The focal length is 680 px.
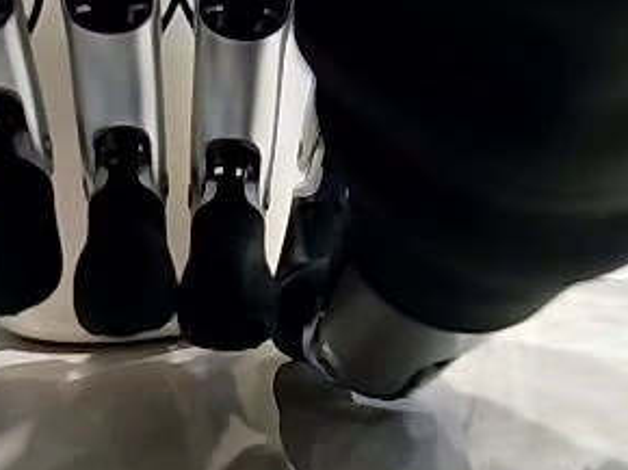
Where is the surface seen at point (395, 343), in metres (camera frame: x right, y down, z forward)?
(0.010, 0.014, 0.090)

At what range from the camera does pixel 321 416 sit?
11.3 cm

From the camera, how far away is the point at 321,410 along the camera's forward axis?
0.12 meters

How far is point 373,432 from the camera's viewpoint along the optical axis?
109mm

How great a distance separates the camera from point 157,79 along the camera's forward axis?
0.13 m

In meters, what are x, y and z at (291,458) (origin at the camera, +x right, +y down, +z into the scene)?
(-0.003, 0.033, 0.099)

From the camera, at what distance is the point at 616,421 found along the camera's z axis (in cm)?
13.5

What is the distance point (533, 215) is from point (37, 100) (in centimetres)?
9.8

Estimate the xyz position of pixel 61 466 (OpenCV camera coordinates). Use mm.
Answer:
(-37, 34, 93)

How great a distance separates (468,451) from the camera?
10.7 cm

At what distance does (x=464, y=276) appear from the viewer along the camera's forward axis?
72 millimetres

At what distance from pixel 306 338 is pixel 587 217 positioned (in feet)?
0.18

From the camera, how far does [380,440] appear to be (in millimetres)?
105

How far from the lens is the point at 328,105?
0.08 m

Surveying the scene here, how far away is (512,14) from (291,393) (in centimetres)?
8.8
